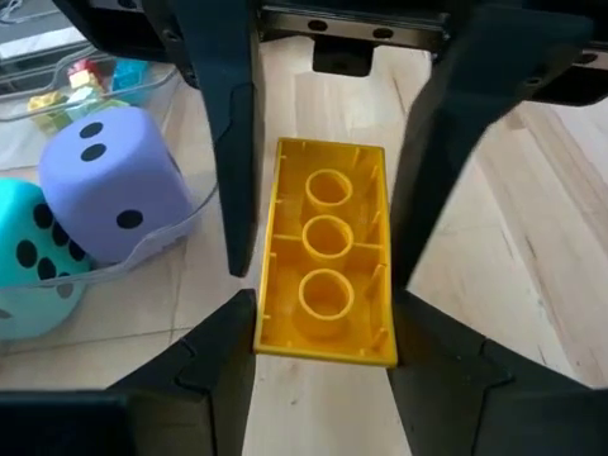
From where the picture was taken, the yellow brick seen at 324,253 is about 4.4 inches away.
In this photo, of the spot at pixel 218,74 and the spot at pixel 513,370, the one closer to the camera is the spot at pixel 513,370.
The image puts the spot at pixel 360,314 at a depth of 3.9 inches.
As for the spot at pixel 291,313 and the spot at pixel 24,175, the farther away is the spot at pixel 24,175.
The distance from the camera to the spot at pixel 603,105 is 12.8 inches.
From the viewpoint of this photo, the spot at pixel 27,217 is 9.5 inches away.
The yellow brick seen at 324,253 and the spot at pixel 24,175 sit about 16.1 inches from each other.
